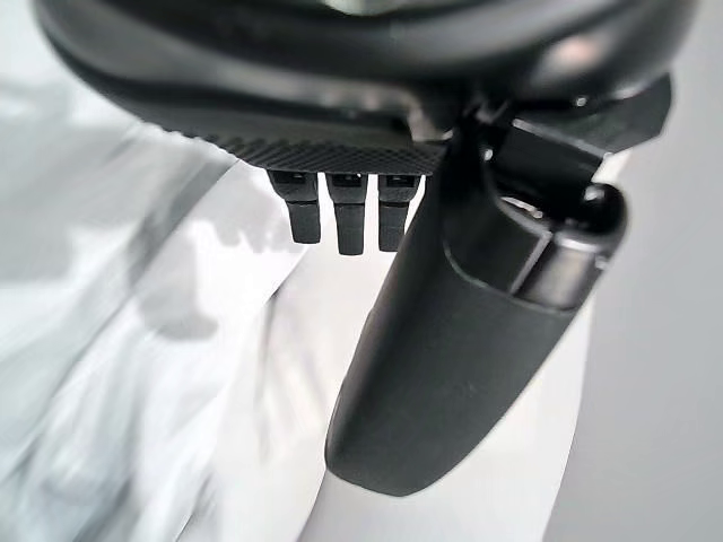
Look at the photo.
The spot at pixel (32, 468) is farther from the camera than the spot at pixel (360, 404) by 14 centimetres.
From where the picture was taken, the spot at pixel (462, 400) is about 6 centimetres away.
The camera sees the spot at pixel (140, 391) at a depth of 24 centimetres.
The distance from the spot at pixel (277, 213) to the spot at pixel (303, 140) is 26 centimetres.
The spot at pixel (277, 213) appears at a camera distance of 31 centimetres.
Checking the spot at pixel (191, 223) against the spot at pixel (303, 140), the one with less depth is the spot at pixel (303, 140).
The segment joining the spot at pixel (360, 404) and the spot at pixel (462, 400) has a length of 2 centimetres.
